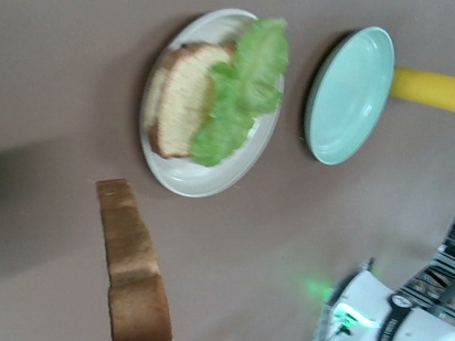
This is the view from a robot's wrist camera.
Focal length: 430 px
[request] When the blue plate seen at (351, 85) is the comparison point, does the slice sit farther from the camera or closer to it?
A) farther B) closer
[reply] B)
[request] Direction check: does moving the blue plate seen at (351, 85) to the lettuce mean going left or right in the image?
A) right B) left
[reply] B)
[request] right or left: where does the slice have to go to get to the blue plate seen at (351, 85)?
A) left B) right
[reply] B)
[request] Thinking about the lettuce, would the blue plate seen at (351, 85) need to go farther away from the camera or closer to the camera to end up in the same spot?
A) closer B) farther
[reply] A)
